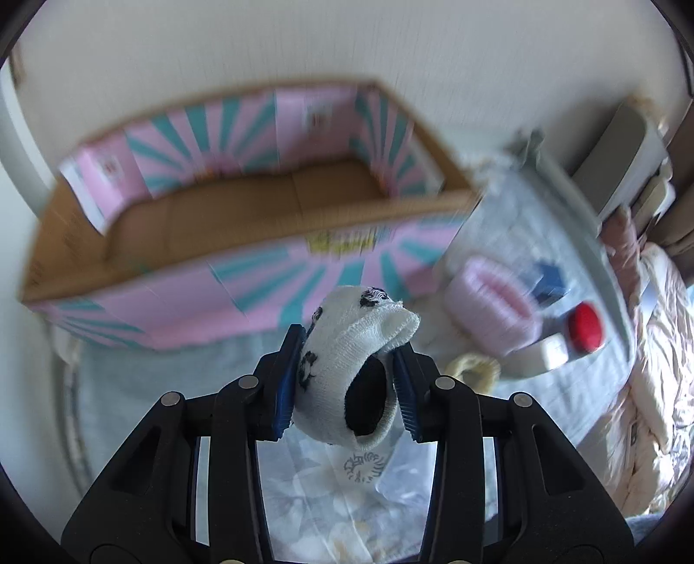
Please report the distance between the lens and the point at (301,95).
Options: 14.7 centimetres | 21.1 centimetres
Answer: 21.1 centimetres
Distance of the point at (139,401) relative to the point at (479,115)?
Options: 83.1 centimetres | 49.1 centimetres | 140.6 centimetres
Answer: 49.1 centimetres
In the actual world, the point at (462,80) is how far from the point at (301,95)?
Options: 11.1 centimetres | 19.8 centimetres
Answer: 19.8 centimetres
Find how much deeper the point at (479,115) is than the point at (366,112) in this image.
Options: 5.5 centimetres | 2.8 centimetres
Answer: 5.5 centimetres
